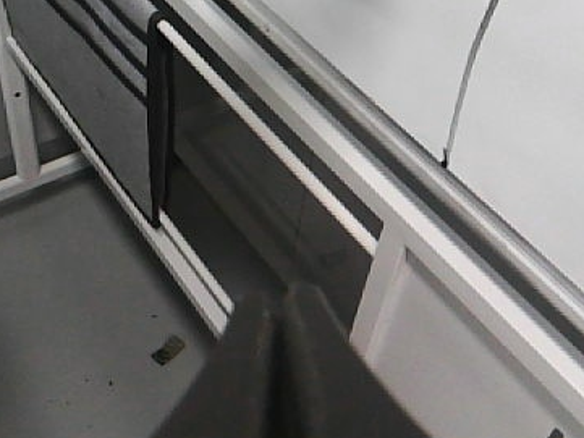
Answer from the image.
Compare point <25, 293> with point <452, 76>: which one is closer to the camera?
Point <452, 76>
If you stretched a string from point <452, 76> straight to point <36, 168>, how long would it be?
43.4 in
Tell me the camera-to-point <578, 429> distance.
17.7 in
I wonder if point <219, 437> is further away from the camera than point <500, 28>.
No
